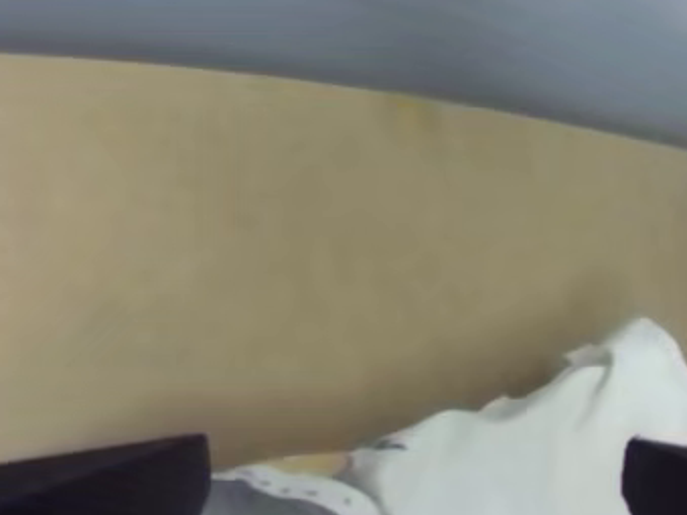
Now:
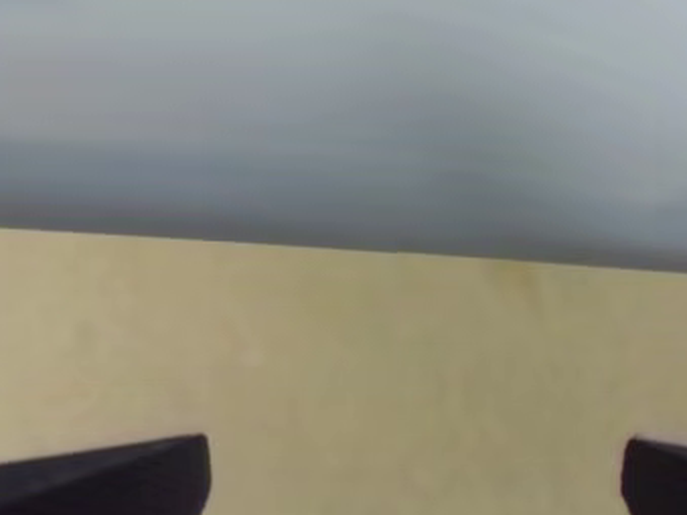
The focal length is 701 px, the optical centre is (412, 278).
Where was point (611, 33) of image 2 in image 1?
out of view
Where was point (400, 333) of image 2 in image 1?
[262, 173]
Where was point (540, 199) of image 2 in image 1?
[461, 34]
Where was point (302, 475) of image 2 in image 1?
[119, 353]
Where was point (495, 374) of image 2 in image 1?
[380, 233]
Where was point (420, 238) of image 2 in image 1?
[318, 68]
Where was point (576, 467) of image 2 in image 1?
[474, 358]
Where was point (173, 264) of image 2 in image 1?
out of view
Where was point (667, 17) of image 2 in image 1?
out of view
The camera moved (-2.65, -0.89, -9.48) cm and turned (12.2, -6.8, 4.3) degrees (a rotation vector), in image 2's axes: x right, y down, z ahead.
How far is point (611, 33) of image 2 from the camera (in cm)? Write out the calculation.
Match in image 1: out of view, so can't triangulate
Estimated depth ~ 48.3 cm
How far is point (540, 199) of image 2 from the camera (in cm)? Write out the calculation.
Match in image 1: (461, 34)
Lens distortion: too large to triangulate
Estimated depth ~ 67.6 cm
